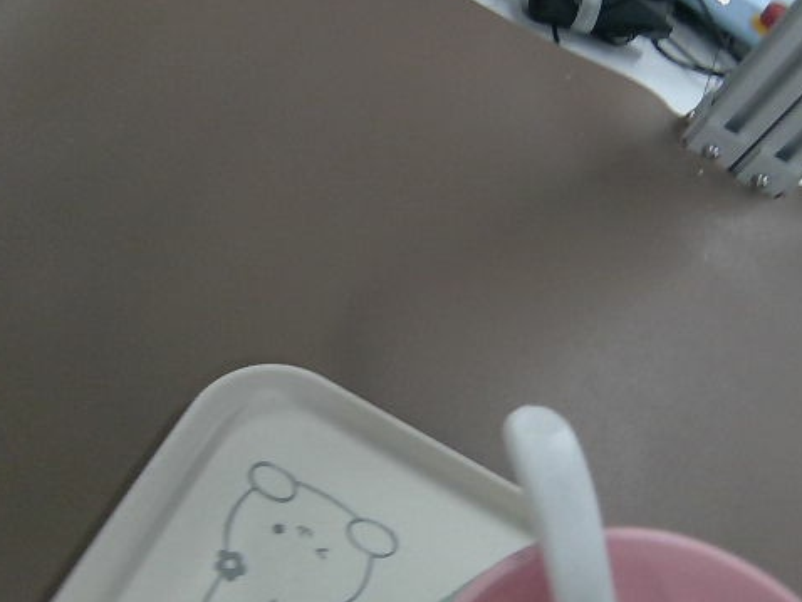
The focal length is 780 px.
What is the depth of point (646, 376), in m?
0.361
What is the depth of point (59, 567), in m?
0.263
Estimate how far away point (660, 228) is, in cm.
40.5
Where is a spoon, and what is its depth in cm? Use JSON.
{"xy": [569, 554], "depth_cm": 19.4}
